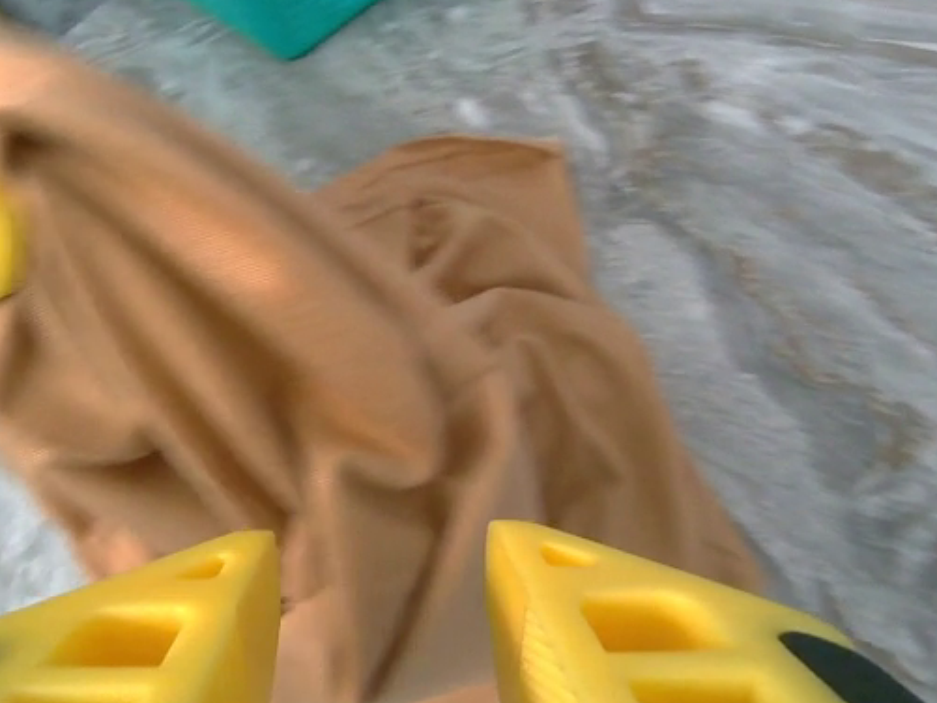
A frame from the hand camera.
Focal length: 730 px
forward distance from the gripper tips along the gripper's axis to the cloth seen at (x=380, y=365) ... 4cm
